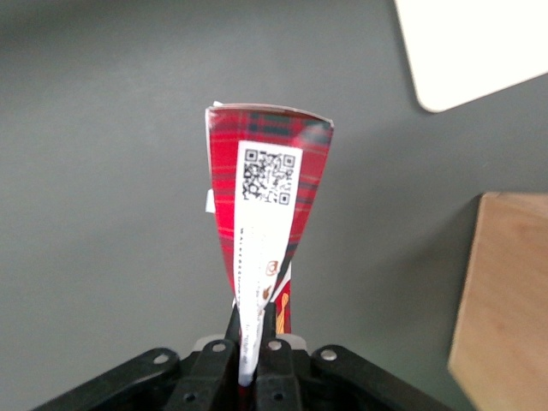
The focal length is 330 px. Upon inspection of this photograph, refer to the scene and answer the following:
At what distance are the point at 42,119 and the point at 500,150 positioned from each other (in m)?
0.716

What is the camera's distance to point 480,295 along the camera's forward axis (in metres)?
0.554

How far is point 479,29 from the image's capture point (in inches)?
18.89

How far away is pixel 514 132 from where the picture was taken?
0.527 m

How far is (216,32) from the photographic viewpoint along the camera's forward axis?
0.471 meters

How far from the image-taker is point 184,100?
49.5 cm

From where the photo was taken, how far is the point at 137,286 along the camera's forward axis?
22.92 inches

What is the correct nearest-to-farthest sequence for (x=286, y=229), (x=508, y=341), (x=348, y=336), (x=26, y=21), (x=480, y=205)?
(x=286, y=229) → (x=26, y=21) → (x=508, y=341) → (x=480, y=205) → (x=348, y=336)

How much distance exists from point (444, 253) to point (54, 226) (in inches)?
26.31

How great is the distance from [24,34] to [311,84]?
1.337 feet

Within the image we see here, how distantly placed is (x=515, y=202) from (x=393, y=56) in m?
0.284

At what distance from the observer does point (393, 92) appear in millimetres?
503

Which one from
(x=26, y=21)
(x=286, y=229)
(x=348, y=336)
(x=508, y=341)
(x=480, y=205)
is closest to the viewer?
(x=286, y=229)

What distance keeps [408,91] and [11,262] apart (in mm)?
705

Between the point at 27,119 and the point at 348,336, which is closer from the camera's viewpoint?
the point at 27,119

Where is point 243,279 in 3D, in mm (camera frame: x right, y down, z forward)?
(-11, 23, 108)

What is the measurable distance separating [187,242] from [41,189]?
9.60 inches

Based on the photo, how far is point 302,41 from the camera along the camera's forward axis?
0.478 meters

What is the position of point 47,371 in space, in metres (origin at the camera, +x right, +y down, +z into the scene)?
(-0.434, 0.306, 0.626)

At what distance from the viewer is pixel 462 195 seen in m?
0.556

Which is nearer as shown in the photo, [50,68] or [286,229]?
[286,229]

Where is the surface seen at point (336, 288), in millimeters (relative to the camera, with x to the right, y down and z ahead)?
(109, 143, 600)

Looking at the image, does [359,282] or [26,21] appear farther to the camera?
[359,282]
